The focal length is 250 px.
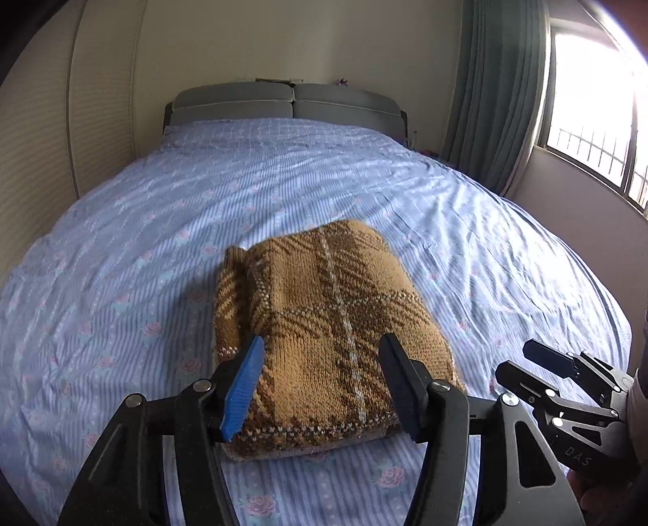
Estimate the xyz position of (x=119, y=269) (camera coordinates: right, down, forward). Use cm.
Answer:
(-28.5, -0.7, 26.9)

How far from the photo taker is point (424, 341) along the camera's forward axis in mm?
169

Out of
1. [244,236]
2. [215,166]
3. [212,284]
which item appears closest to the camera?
[212,284]

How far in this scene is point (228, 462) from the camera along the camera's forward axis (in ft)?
0.455

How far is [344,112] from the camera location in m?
1.545

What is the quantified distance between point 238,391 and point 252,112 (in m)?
1.806

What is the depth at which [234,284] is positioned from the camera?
219 mm

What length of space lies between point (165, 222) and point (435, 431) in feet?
1.517

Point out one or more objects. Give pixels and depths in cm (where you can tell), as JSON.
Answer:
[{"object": "green curtain", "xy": [494, 101], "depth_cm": 131.4}, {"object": "window", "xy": [587, 121]}, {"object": "folded brown plaid knit sweater", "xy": [332, 324], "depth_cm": 17.7}, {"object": "bed sheet", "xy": [162, 227], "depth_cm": 36.1}, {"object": "grey headboard", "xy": [284, 101], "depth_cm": 146.0}]

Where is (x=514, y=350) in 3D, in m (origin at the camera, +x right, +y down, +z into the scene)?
(0.261, 0.102, 0.249)

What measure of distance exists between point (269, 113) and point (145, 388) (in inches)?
69.36

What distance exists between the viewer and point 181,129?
1.222 meters

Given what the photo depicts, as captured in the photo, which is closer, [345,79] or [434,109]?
[345,79]

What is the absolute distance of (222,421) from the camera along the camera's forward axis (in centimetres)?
5.9

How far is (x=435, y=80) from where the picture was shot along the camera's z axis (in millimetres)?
1655

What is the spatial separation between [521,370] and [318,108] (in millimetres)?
1887

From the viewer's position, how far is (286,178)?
56.8 cm

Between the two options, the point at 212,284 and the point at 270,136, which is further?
the point at 270,136
